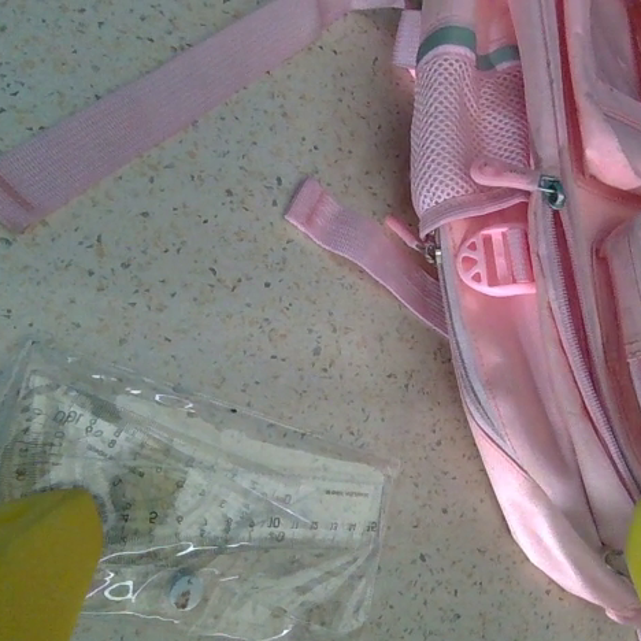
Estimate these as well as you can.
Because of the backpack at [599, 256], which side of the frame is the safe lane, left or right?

left

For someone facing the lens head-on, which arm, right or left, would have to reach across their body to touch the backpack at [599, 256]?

right

